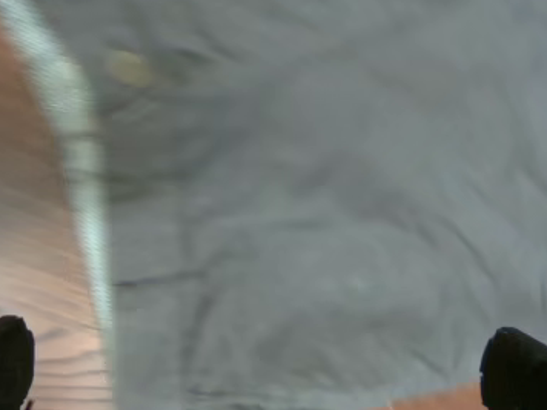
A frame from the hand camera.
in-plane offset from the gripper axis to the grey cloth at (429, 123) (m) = 0.10 right, 0.04 down
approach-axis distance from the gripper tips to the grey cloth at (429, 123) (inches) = 8
